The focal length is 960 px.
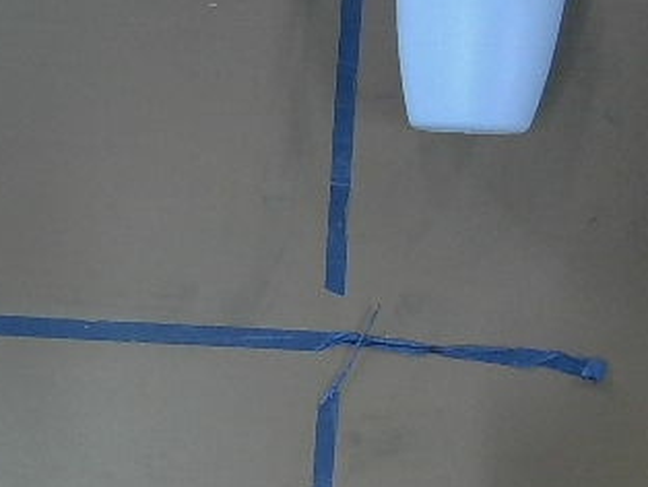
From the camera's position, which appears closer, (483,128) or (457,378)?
(483,128)

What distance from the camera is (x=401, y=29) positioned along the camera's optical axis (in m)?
0.44

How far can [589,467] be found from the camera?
0.48m

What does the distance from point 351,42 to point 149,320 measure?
165 millimetres

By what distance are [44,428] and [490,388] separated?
0.22m

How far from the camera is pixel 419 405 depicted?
473 mm

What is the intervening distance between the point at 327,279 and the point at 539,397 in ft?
0.39

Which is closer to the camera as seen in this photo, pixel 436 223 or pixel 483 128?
pixel 483 128

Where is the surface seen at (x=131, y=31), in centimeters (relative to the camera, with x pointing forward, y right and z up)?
(46.0, -9.2, 10.0)

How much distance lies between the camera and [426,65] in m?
0.42

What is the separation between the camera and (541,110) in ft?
1.58

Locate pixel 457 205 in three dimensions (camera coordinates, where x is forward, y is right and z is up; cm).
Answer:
(47.6, 6.4, 1.8)

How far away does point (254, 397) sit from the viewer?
0.46 meters

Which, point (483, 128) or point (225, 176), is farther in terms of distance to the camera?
point (225, 176)

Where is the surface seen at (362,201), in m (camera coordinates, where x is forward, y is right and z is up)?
(0.471, 0.018, 0.020)

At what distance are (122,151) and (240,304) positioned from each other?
93 millimetres

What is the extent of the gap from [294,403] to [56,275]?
131 millimetres

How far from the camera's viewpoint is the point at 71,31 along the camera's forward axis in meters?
0.46

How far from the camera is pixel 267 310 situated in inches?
18.33

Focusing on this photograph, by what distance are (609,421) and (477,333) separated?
80 mm

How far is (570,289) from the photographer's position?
481 millimetres
